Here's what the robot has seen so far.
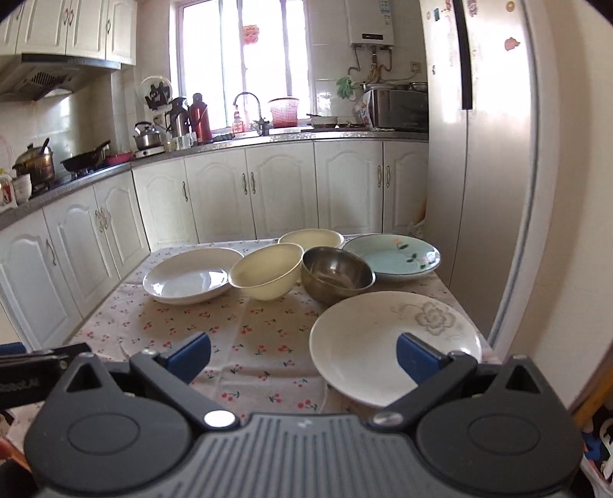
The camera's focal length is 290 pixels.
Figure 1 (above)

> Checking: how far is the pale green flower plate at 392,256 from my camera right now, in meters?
0.46
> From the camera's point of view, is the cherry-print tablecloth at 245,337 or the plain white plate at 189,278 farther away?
plain white plate
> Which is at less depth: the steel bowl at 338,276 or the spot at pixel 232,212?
steel bowl at 338,276
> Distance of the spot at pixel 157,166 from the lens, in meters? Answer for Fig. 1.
1.46
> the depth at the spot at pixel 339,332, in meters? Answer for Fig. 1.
0.29
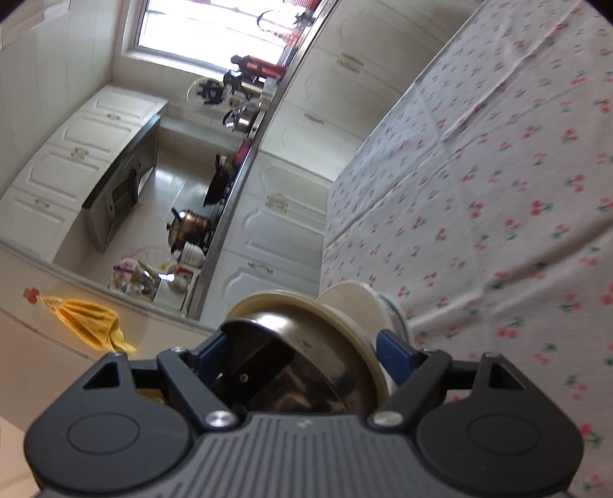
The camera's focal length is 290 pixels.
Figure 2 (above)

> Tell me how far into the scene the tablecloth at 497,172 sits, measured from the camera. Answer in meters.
0.18
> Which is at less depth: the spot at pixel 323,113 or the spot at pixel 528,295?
spot at pixel 528,295
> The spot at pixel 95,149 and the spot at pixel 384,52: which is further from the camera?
spot at pixel 95,149
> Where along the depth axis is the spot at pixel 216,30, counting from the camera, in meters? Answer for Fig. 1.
1.54
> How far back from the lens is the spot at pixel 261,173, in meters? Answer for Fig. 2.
1.57
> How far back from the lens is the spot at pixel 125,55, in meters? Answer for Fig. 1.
1.26
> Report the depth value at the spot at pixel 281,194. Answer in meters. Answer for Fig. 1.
1.54
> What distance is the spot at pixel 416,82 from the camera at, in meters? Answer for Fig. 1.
1.36
